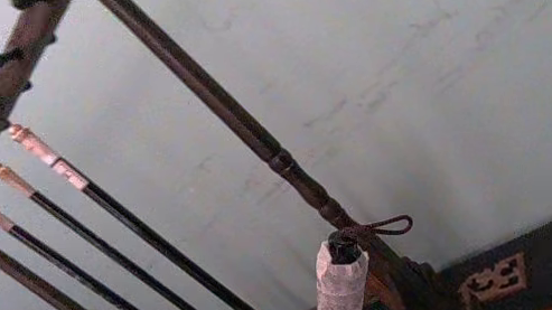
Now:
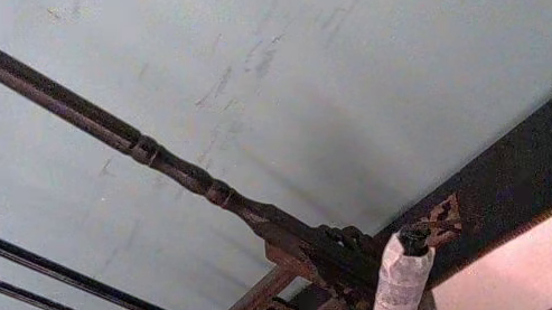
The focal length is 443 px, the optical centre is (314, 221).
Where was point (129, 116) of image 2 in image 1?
hidden
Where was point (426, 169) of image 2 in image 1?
[496, 224]
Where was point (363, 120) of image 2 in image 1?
[451, 168]
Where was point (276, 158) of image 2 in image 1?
[360, 186]
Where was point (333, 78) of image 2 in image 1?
[434, 127]
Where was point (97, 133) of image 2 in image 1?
[248, 139]
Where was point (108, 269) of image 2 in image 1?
hidden
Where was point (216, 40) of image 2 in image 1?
[340, 74]
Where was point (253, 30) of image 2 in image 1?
[376, 72]
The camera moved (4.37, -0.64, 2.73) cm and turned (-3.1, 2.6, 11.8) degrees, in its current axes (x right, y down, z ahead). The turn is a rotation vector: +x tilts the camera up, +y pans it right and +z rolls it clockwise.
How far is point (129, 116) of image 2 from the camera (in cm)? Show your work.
In image 1: hidden, so can't triangulate
Estimated depth ≈ 32.5 cm
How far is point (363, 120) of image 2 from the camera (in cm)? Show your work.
In image 1: (451, 168)
Lens distortion: small
Without the rotation = (451, 168) rotated by (3.1, -2.6, -11.8) degrees = (415, 120)
Shift in x = 415 - 363 = 52 px
Pixels from centre = 415 - 314 = 101 px
Depth = (focal length × move right - pixels from centre × move ahead) / shift = (443 × 4.37 - 101 × 2.73) / 52 = (1935.91 - 275.73) / 52 = 1660.18 / 52 = 31.9 cm
